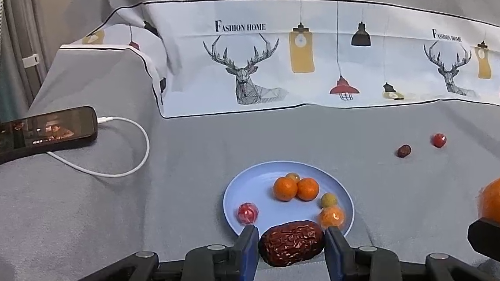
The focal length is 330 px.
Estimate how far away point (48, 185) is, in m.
0.287
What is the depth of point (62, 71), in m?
0.475
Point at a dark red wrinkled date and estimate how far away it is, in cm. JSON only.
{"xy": [284, 245], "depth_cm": 13.8}
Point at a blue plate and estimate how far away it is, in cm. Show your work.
Position in the image: (253, 185)
Edge pixels: (223, 197), (350, 198)
Apparent size = √((350 - 223)² + (198 - 197)²) = 127 px
True size ≈ 20.0 cm
Distance from the camera = focal length · true size / apparent size = 330 · 20.0 / 127 = 52.0 cm
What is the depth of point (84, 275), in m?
0.264
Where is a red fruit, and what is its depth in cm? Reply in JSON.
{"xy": [438, 139], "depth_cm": 68.5}
